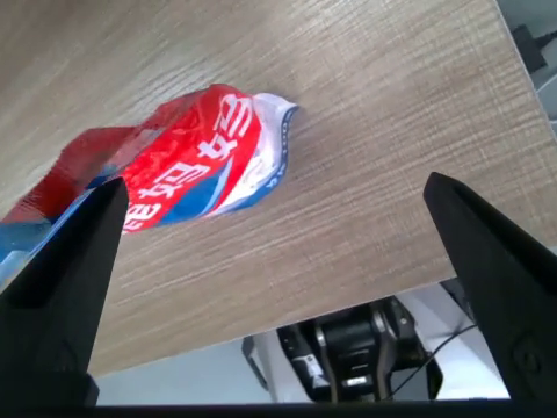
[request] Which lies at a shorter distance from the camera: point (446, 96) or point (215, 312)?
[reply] point (446, 96)
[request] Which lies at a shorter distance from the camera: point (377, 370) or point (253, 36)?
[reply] point (253, 36)
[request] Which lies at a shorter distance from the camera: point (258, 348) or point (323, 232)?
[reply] point (323, 232)
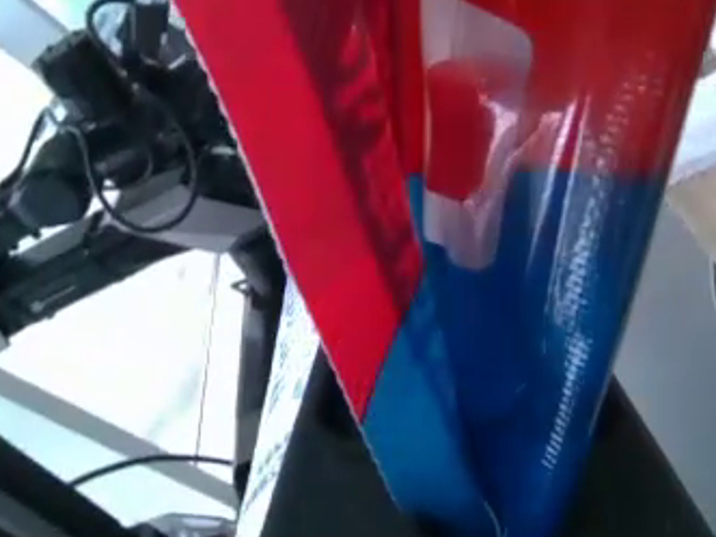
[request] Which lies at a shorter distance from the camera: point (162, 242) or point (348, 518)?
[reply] point (348, 518)
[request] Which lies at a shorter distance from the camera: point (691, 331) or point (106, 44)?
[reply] point (106, 44)
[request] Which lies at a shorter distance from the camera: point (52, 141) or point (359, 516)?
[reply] point (359, 516)
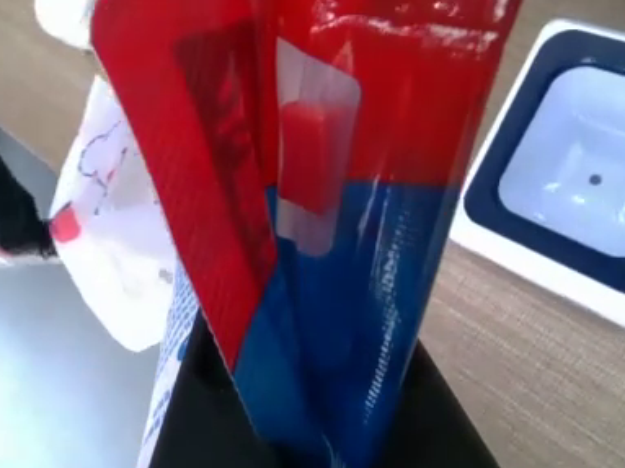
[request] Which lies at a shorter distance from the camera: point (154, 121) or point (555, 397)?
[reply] point (154, 121)
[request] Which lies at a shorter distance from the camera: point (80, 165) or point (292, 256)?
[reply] point (292, 256)
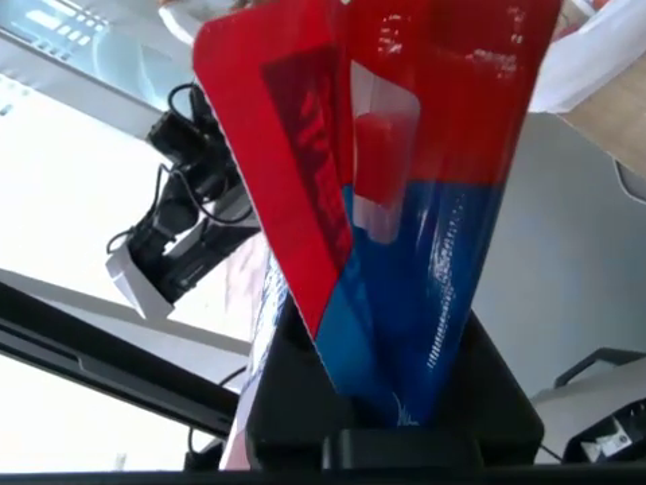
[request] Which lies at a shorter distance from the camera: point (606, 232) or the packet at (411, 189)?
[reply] the packet at (411, 189)
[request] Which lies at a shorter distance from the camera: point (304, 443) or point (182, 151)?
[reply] point (304, 443)
